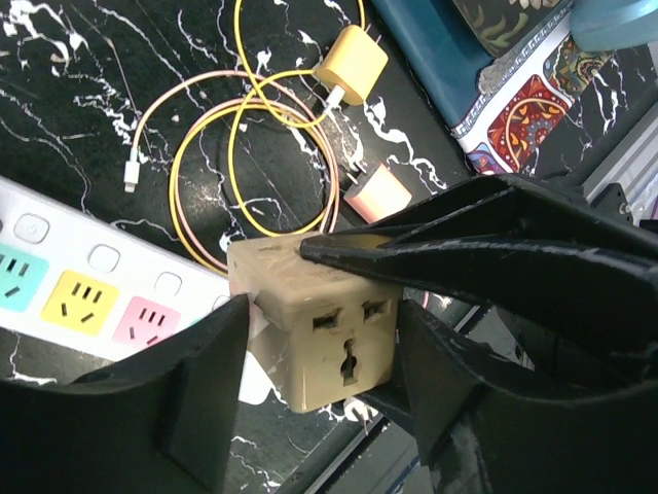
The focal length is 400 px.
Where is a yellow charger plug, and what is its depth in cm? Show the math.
Pixel: (355, 62)
Edge pixels: (327, 106), (371, 38)
Apparent size = √((371 − 327)² + (106 − 38)²) = 81 px
Real size ≈ 6.2 cm
Distance from the camera = focal length × real size ÷ apparent size = 400 × 6.2 ÷ 81 = 30.6 cm
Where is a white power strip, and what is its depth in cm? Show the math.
Pixel: (85, 287)
Edge pixels: (66, 345), (117, 230)
Apparent size = √((117 − 66)² + (345 − 230)²) = 126 px
Real size ≈ 7.8 cm
Distance from the camera = focal length × real size ÷ apparent size = 400 × 7.8 ÷ 126 = 24.8 cm
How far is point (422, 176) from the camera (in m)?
0.38
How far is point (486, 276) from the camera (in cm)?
10.1
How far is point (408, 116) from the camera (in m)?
0.37
